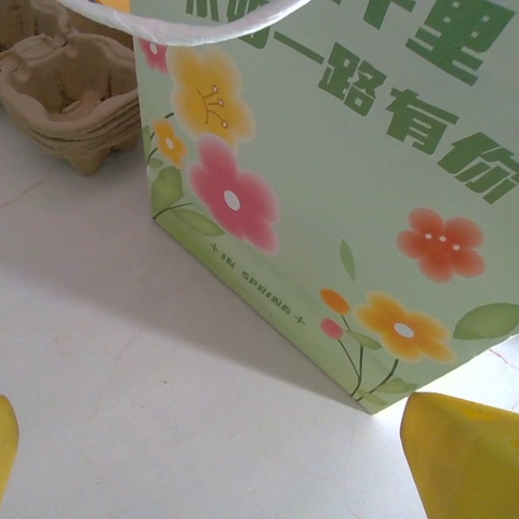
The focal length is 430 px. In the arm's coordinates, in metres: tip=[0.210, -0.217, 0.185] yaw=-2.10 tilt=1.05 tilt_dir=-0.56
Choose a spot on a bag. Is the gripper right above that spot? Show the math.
Bag: at (345, 156)
Spot straight below the gripper: (193, 495)
Offset right in the picture ~ 0.050 m
Offset up in the picture ~ 0.092 m
Picture right, in the arm's axes = (cos(yaw), sin(yaw)) = (cos(-2.10), sin(-2.10)) = (-0.505, -0.863)
Picture up, in the arm's axes = (-sin(yaw), cos(yaw)) = (0.863, -0.505)
Move = offset right * picture right + offset up * picture up = 0.050 * (-0.505, -0.863) + 0.092 * (0.863, -0.505) = (0.054, -0.090) m
Goal = tip + move = (0.210, -0.217) + (0.054, -0.090) = (0.264, -0.307) m
Distance to move = sqrt(0.054**2 + (-0.090)**2) = 0.105 m
Lined up (within 0.02 m)? 0.105 >= 0.02, so no
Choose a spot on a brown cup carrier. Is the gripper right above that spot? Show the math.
Brown cup carrier: at (60, 69)
Spot straight below the gripper: (193, 495)
Offset right in the picture ~ -0.113 m
Offset up in the picture ~ 0.298 m
Picture right, in the arm's axes = (cos(yaw), sin(yaw)) = (cos(-2.10), sin(-2.10)) = (-0.505, -0.863)
Picture up, in the arm's axes = (-sin(yaw), cos(yaw)) = (0.863, -0.505)
Move = offset right * picture right + offset up * picture up = -0.113 * (-0.505, -0.863) + 0.298 * (0.863, -0.505) = (0.314, -0.053) m
Goal = tip + move = (0.210, -0.217) + (0.314, -0.053) = (0.524, -0.270) m
Distance to move = sqrt(0.314**2 + (-0.053)**2) = 0.318 m
Lined up (within 0.02 m)? 0.318 >= 0.02, so no
